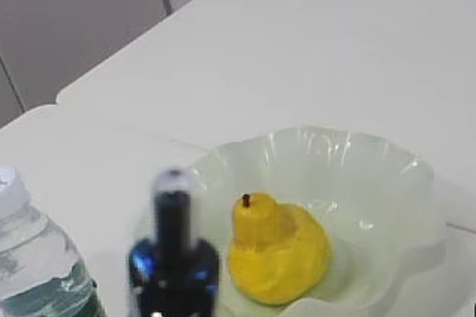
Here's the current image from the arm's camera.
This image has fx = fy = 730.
> Could the gripper sweep through the whole right half of the photo and hit the part of the ruffled translucent plate near (365,187)?
Yes.
> Reading the photo left to right like a line of English text, do you come to the ruffled translucent plate near (365,187) before or after the photo's centre?
After.
